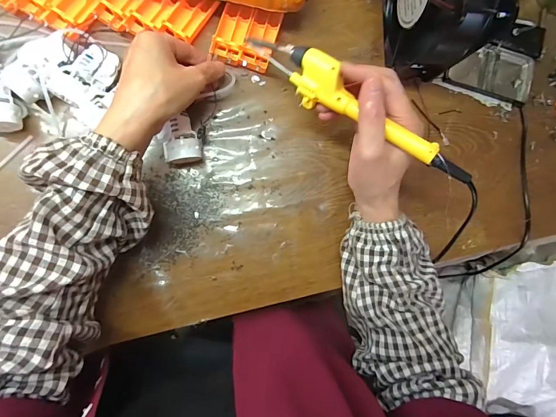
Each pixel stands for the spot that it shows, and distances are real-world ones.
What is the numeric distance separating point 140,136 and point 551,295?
66.8cm

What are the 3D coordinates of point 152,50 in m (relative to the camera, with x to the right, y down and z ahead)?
(-0.108, -0.137, 0.275)

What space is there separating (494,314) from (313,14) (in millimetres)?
517

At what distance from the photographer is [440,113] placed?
40.4 cm

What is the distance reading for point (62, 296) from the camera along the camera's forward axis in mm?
268

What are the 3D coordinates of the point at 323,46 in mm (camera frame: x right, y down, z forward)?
(57, -202, 390)

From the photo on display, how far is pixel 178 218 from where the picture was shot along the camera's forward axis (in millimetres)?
372

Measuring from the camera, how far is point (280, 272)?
15.11 inches

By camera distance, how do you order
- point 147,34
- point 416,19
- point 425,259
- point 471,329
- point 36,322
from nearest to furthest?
1. point 36,322
2. point 147,34
3. point 416,19
4. point 425,259
5. point 471,329

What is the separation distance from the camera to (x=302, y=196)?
38.7 cm

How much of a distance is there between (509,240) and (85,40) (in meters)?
0.543

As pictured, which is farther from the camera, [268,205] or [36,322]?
[268,205]

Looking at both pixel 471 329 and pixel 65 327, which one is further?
pixel 471 329

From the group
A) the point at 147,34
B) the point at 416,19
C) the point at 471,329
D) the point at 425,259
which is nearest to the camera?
the point at 147,34

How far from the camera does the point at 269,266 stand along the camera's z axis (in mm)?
383

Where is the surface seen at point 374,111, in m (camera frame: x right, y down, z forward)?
(0.079, -0.080, 0.259)

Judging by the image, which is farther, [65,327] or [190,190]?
[190,190]

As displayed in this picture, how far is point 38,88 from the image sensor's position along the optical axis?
32.7cm

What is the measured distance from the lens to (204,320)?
377 millimetres

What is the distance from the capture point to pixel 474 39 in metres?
0.294

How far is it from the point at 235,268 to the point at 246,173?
4.28 inches

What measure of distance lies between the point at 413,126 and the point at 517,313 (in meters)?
0.440

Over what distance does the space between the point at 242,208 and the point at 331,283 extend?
0.137 metres
